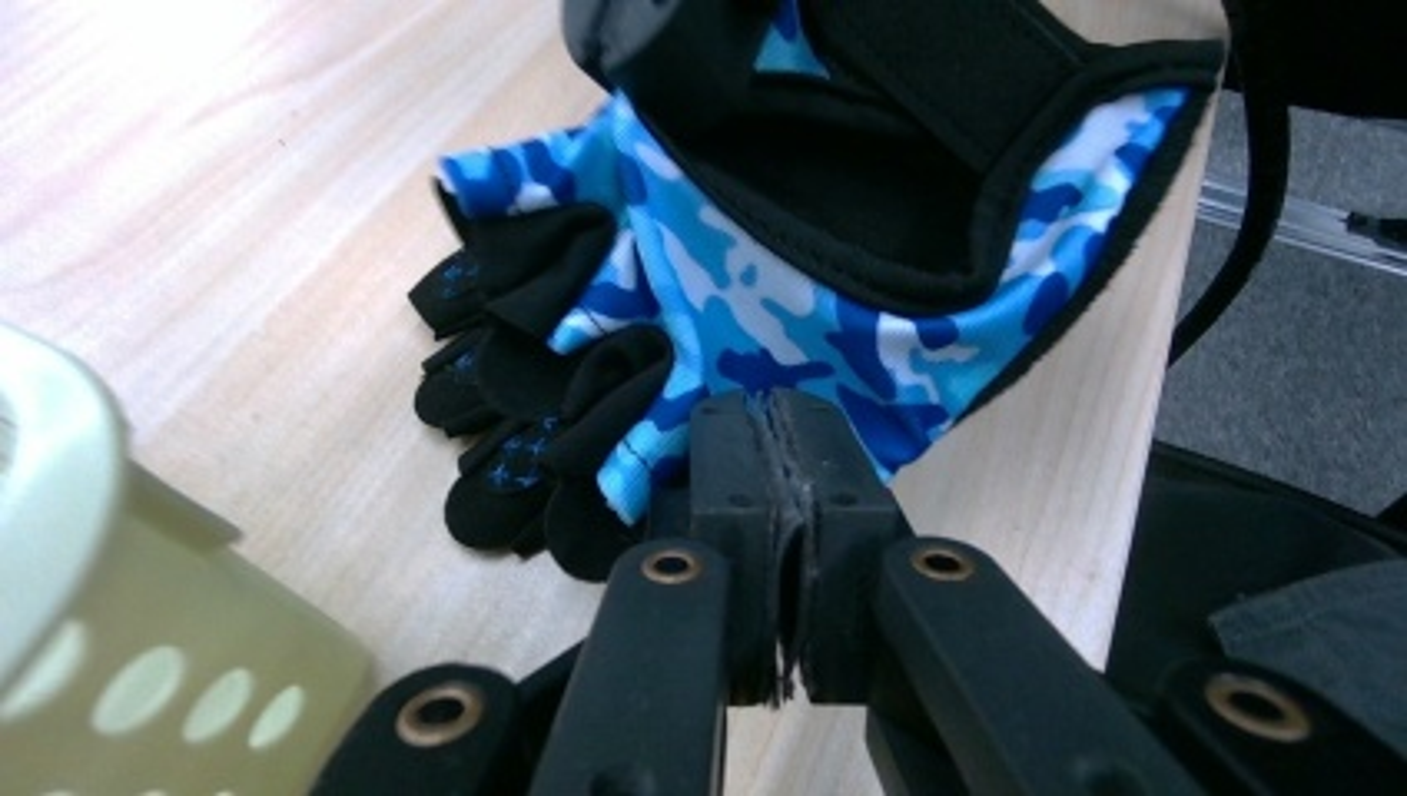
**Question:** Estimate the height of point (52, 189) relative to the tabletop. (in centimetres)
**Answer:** 0.0 centimetres.

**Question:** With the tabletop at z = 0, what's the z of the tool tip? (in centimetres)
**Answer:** 3.2 centimetres.

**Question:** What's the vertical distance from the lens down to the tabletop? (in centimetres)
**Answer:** 13.4 centimetres.

